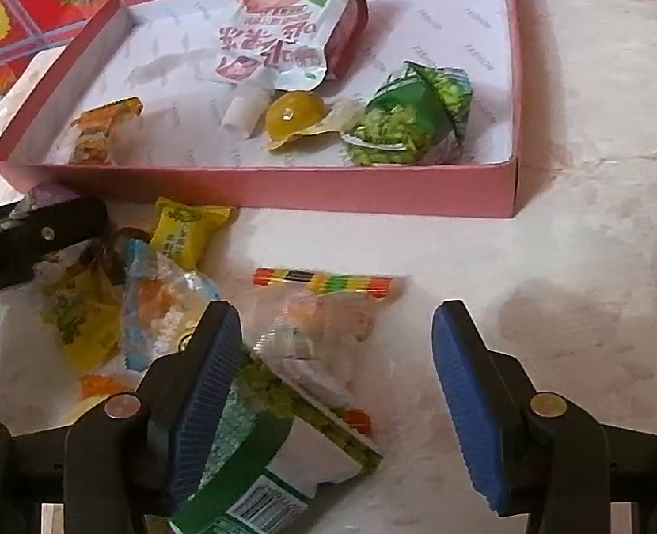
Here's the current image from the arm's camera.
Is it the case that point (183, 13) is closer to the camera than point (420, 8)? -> No
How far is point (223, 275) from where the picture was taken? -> 18.9 cm
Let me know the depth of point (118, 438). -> 7.2 cm
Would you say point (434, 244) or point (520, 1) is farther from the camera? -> Point (520, 1)
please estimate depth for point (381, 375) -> 15.5 cm
